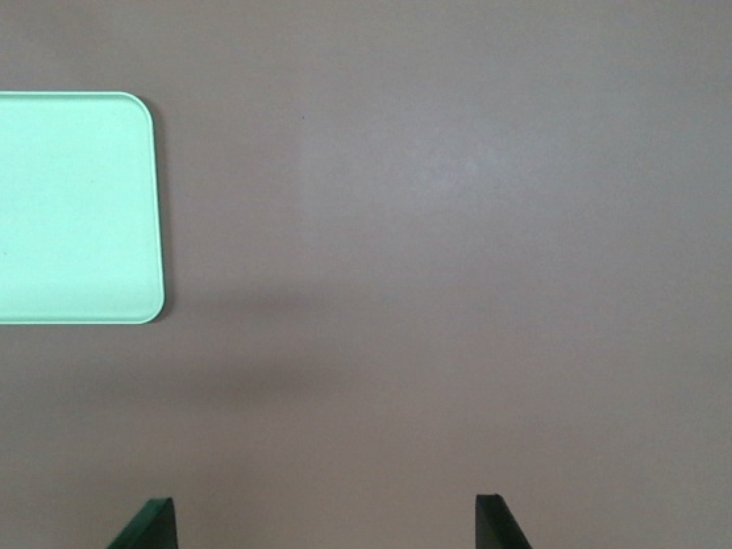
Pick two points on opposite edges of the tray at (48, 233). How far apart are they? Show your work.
True span ≈ 26.8 cm
Edge pixels: (49, 92), (49, 323)
Apparent span = 323 - 92 = 231 px
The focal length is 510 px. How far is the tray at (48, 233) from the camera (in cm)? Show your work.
Depth = focal length · true span / apparent span = 510 · 26.8 / 231 = 59.2 cm
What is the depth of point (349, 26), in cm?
56.5
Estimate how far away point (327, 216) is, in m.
0.60
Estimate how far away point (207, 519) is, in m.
0.67
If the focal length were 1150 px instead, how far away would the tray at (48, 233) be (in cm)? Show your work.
Depth = focal length · true span / apparent span = 1150 · 26.8 / 231 = 133.4 cm
